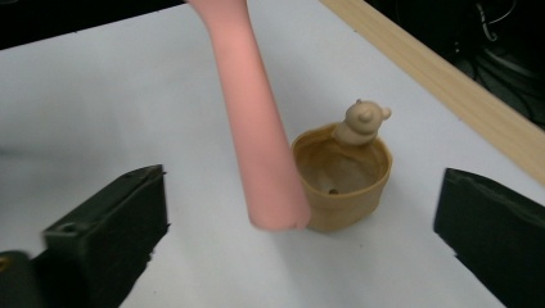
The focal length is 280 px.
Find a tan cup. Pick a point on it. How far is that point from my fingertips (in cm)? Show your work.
Where the fingertips would meet: pixel (294, 170), depth ≈ 11.2 cm
Tan cup: pixel (342, 176), depth ≈ 25.6 cm
Forward = object depth - fingertip depth = 25.6 - 11.2 = 14.4 cm
Right of the fingertips ≈ 5.6 cm
Down from the fingertips ≈ 1.4 cm
Straight-line distance = sqrt(forward^2 + right^2 + down^2) = sqrt(14.4^2 + 5.6^2 + 1.4^2) = 15.5 cm
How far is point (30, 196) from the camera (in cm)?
27.9
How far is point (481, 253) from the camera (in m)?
0.072
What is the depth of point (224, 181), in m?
0.286
